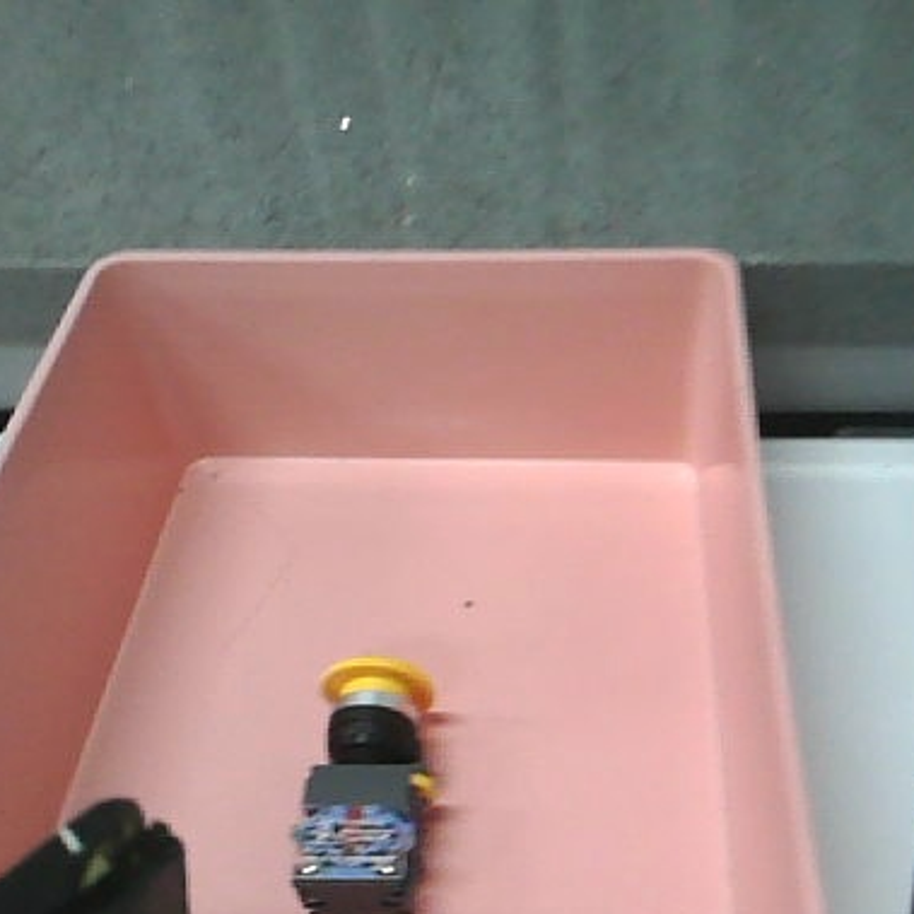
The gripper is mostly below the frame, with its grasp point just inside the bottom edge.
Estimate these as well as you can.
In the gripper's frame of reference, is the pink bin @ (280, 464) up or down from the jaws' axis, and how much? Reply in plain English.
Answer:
For the arm to point straight at the pink bin @ (280, 464), its up/down shift in the tool frame is 2.8 in down.
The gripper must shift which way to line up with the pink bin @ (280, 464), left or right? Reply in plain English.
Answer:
To center on the pink bin @ (280, 464), the arm must translate left.
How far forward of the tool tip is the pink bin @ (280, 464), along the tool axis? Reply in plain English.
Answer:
The gripper's remaining advance to be level with the pink bin @ (280, 464) is 15.3 in.
